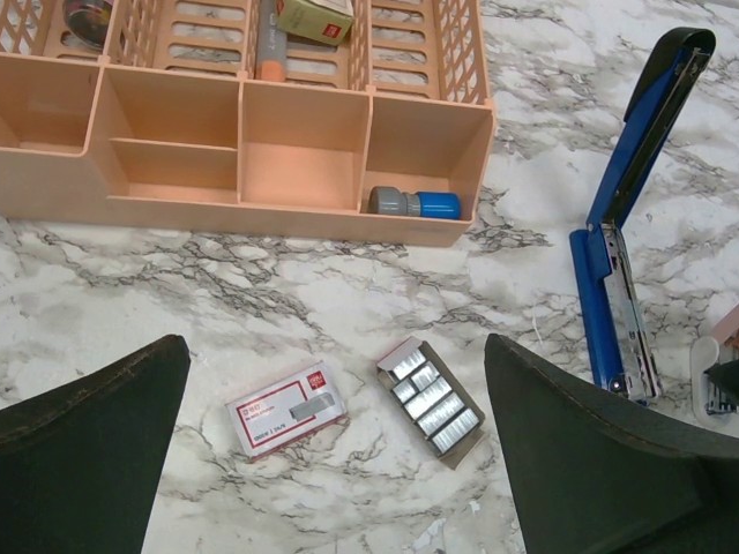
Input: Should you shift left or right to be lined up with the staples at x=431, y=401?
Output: Right.
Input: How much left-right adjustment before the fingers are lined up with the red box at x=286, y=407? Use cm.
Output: 3.8 cm to the left.
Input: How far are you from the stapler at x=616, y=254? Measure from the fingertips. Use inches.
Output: Approximately 12.3 in.
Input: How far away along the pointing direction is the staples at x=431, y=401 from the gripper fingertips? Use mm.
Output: Approximately 75 mm.
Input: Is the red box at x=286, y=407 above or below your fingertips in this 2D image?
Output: Below.
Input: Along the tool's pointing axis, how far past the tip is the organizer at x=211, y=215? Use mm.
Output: Approximately 172 mm.
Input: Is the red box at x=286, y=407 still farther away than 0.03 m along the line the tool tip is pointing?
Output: Yes.
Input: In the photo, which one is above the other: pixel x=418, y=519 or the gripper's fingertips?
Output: The gripper's fingertips.
